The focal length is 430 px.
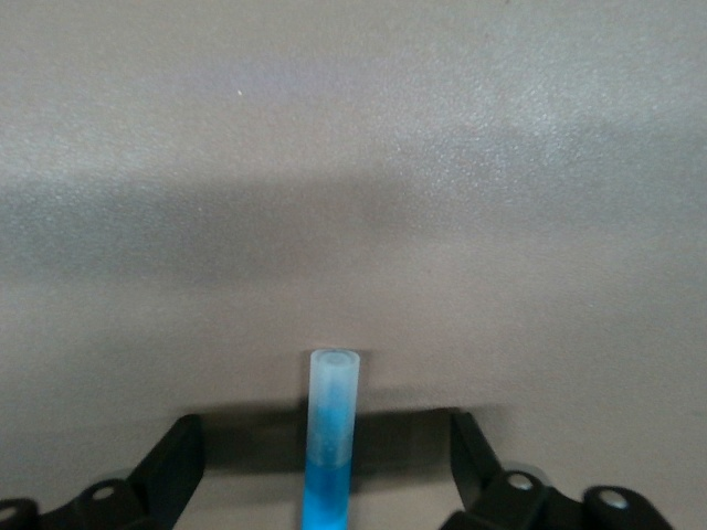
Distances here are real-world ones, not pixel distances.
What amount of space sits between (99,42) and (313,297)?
94 mm

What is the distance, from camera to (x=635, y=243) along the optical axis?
13.5 cm

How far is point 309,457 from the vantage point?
0.451 feet

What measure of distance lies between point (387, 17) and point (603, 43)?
0.063 meters

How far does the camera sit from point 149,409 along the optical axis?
14.0cm

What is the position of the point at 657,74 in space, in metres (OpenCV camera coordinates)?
(0.089, -0.057, 0.125)

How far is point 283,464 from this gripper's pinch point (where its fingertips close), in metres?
0.024

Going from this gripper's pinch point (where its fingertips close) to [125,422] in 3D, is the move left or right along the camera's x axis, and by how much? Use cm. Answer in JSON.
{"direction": "left", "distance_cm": 6.6}

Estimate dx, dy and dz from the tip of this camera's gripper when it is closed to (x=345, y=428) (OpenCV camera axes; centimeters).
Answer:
(0.7, -0.8, -2.9)

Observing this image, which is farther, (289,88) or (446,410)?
(446,410)

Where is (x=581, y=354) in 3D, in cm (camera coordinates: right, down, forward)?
(7.5, 3.0, 14.2)

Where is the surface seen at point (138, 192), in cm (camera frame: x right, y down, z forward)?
(-6.5, -2.2, 12.6)

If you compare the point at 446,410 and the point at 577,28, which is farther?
the point at 446,410

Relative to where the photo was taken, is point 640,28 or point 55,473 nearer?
point 640,28

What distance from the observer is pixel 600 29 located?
12.2 cm

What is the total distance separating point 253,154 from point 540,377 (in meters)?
0.117

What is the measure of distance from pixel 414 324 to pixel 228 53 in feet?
0.320

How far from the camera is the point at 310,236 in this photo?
13.1 cm

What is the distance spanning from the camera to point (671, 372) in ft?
0.475

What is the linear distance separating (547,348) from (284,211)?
96mm

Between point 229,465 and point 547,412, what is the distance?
111 millimetres

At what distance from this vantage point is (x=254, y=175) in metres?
0.127

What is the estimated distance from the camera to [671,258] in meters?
0.137

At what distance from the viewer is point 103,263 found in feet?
0.427
